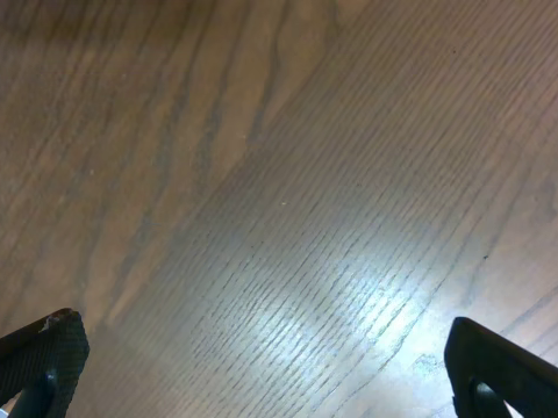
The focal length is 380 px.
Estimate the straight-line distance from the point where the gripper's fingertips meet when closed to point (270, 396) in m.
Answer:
0.187

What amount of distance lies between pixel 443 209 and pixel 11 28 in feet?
0.851

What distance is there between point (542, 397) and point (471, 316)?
213mm

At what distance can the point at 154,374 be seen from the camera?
24.3 cm

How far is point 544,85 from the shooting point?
0.222 metres

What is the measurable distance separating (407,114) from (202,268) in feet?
0.491

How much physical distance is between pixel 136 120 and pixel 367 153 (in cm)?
13.1

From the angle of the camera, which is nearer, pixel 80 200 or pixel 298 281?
pixel 80 200

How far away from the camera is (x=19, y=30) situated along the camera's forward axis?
184mm

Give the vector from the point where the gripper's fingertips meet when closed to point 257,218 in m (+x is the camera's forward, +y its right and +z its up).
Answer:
(0.128, -0.008, 0.029)

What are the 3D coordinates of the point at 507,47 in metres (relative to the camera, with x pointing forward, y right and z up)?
(0.214, 0.127, 0.090)

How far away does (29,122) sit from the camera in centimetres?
19.6

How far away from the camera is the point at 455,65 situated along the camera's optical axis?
21.3cm

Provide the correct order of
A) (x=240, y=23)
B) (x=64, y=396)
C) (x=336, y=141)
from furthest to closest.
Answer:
(x=336, y=141), (x=240, y=23), (x=64, y=396)

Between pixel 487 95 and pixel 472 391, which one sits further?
pixel 487 95

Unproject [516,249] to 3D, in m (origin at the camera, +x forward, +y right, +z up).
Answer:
(0.248, 0.152, -0.026)

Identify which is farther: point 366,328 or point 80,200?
point 366,328

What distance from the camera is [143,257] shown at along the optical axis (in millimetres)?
222

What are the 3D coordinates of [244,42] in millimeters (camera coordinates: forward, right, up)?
(198, -18, 88)

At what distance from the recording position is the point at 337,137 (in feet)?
0.710

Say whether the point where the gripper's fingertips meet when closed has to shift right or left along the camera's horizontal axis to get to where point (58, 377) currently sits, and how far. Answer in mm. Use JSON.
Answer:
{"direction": "left", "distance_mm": 45}

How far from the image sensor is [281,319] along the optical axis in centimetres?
24.2

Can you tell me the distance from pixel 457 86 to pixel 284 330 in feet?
0.588

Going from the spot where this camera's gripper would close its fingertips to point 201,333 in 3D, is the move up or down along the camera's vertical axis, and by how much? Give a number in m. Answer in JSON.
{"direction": "down", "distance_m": 0.045}

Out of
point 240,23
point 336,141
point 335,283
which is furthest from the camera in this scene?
point 335,283

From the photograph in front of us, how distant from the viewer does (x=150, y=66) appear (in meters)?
0.196

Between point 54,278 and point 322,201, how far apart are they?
16.7 centimetres
